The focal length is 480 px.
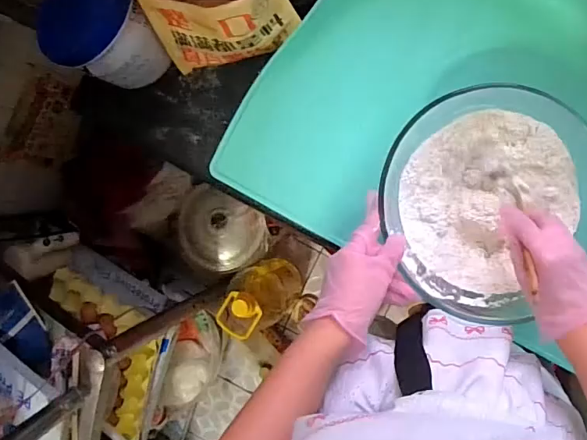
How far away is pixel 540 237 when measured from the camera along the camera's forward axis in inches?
16.06

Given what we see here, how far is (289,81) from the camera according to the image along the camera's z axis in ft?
2.011

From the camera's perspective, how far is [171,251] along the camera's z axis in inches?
47.73

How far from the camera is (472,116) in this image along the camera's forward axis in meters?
0.525

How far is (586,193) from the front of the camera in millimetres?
497

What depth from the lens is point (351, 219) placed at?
1.977 feet

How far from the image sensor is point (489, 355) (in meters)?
0.422

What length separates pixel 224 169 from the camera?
65.0 centimetres

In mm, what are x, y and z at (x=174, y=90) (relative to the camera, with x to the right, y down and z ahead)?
(-187, -191, 686)

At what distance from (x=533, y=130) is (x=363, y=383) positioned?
0.343 meters

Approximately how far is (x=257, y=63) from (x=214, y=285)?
670 mm

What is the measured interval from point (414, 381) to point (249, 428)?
0.488ft

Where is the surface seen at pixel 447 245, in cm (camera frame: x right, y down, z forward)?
(18.5, 3.0, 55.9)

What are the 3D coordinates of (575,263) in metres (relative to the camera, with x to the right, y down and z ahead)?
(0.258, 0.037, 0.388)

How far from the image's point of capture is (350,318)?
0.417 meters
